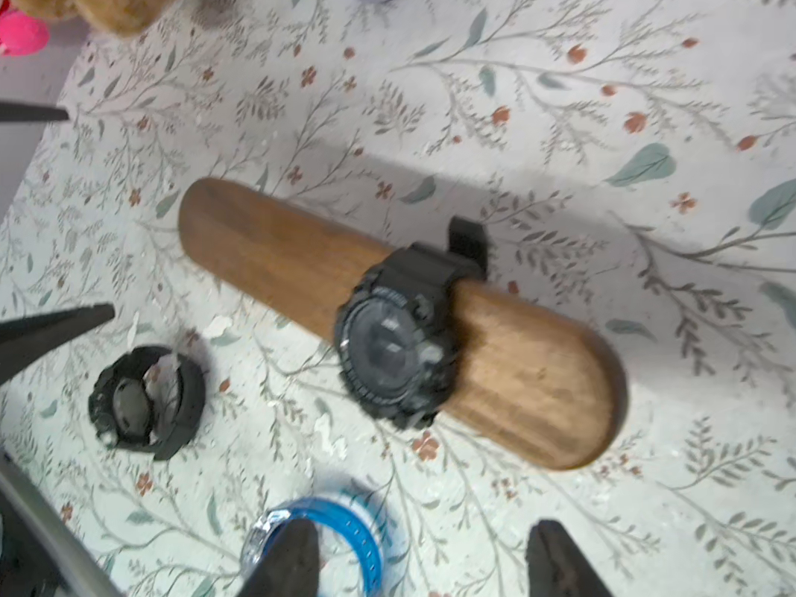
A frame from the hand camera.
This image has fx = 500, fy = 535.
The separation between the fingertips and the brown wooden stand seen at (x=540, y=394) measures 89mm.
Compared with the jaws, the chunky black watch seen at (x=396, y=341) is off to the left.
Distance from the claw tips to the blue watch seen at (x=336, y=512) is estimated at 198mm.
The distance between the lens and the chunky black watch seen at (x=396, y=341) is 186mm.
